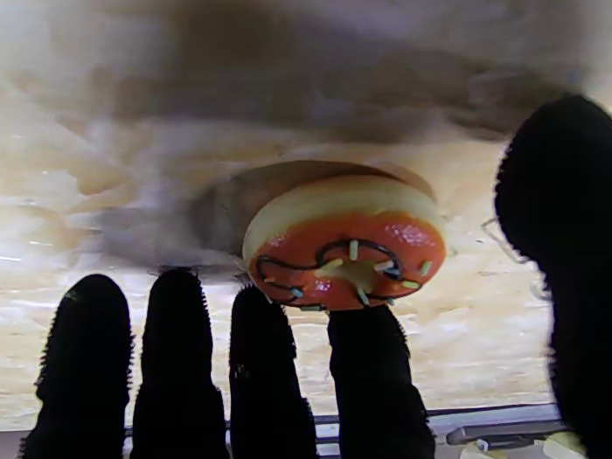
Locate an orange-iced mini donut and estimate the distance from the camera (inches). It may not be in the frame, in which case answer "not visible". (344, 246), 4in
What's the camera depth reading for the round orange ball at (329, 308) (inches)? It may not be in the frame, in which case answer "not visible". not visible
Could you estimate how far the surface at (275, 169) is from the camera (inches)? 4in
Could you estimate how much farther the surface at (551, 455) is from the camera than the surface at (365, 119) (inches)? 15in
